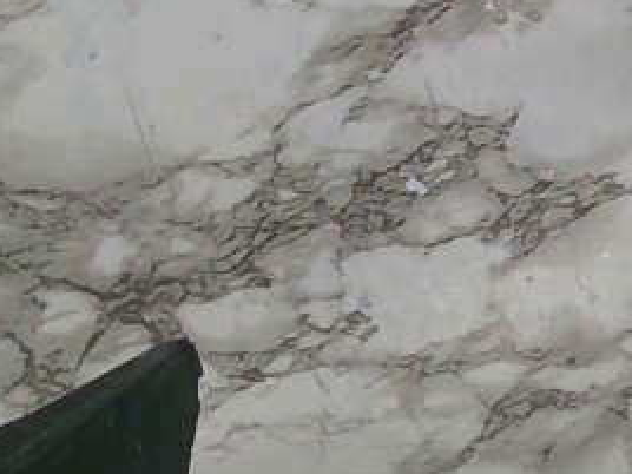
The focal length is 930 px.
How far is the surface at column 560, row 310 from where the picture was taken? (in centimetres) around 35.2 cm
please estimate depth for the surface at column 189, row 237
(in centimetres) around 34.1 cm
Camera-to-surface at column 142, row 15 range? (in centimetres) around 35.8 cm
I want to know how far the surface at column 461, row 100 is from the camera. (in centimetres) around 36.7 cm
So how far away from us is the surface at column 17, row 288 in this picture? (in centimetres) around 33.0 cm
Guess how far the surface at column 251, row 27 is from the lens. (in centimetres) around 36.3 cm
